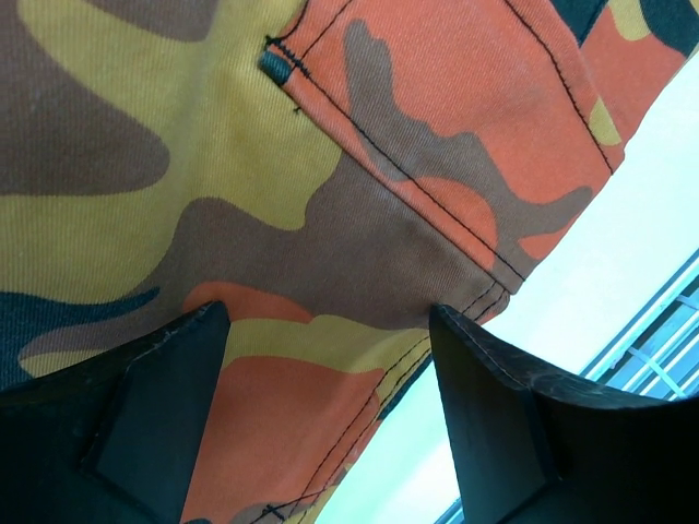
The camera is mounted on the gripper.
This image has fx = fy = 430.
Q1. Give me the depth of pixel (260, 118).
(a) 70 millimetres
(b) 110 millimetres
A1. (b)

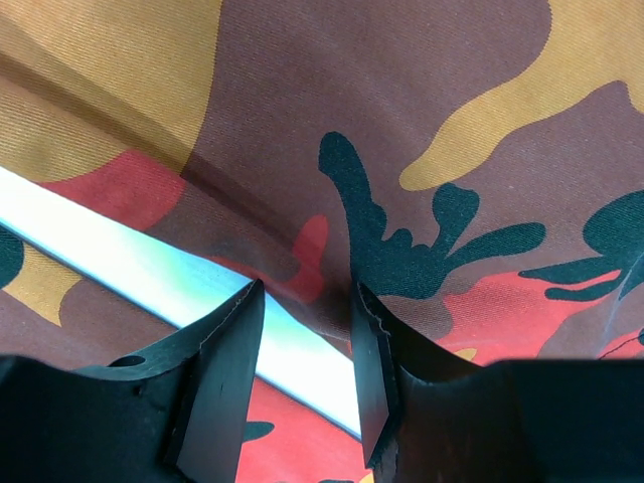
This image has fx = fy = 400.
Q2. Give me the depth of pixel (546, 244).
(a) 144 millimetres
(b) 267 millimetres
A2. (a)

